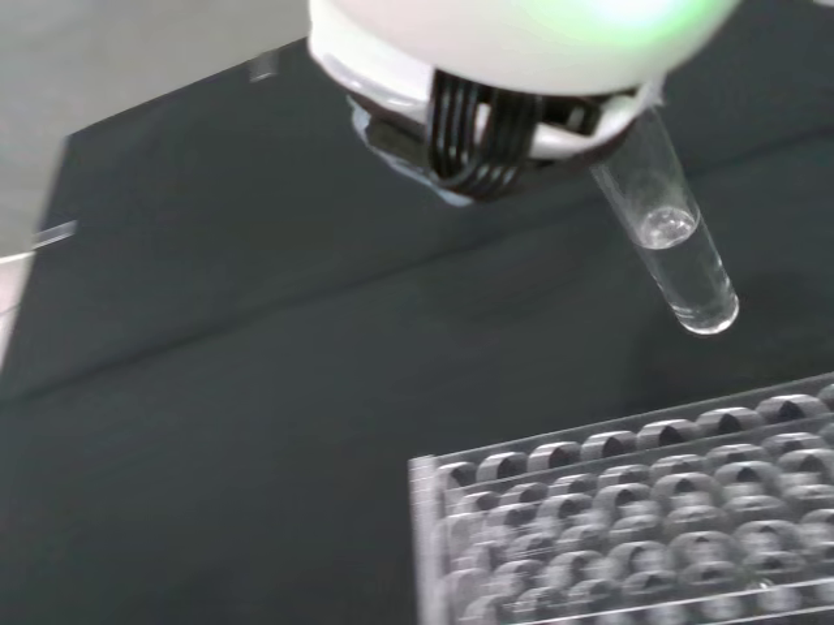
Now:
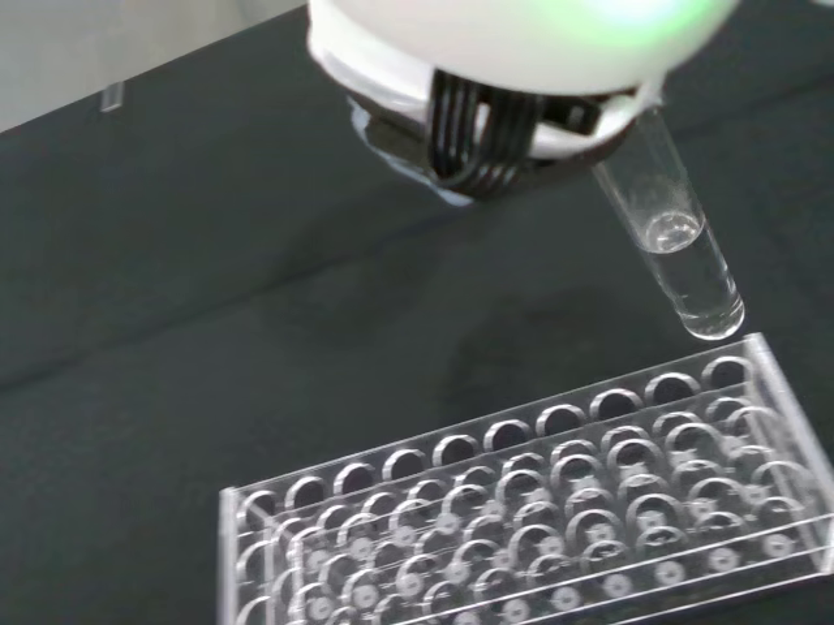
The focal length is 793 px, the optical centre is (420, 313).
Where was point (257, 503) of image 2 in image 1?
[444, 475]
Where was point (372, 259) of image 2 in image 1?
[542, 232]
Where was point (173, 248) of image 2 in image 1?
[335, 215]
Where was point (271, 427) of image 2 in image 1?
[441, 398]
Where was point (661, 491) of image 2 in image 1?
out of view
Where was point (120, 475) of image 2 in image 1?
[290, 436]
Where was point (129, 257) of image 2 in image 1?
[291, 222]
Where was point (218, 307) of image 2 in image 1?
[382, 276]
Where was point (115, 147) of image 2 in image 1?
[273, 114]
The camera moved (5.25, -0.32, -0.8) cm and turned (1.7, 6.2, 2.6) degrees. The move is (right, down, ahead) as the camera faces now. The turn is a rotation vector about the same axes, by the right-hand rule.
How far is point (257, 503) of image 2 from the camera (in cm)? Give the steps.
Same point in image 1: (444, 475)
Lens distortion: small
Without the rotation = (444, 475) rotated by (-1.7, -6.2, -2.6) degrees = (366, 501)
Shift in x = 366 - 257 = 109 px
Pixels from centre = 366 - 420 = -54 px
Depth = (focal length · move right - pixels from centre · move ahead) / shift = (793 · 5.25 - (-54) · (-0.8)) / 109 = (4163.25 - 43.2) / 109 = 4120.05 / 109 = 37.8 cm
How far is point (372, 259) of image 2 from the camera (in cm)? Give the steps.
Same point in image 1: (542, 232)
Lens distortion: small
Without the rotation = (542, 232) rotated by (-1.7, -6.2, -2.6) degrees = (452, 253)
Shift in x = 452 - 372 = 80 px
Pixels from centre = 452 - 420 = 32 px
Depth = (focal length · move right - pixels from centre · move ahead) / shift = (793 · 5.25 - 32 · (-0.8)) / 80 = (4163.25 - (-25.6)) / 80 = 4188.85 / 80 = 52.4 cm
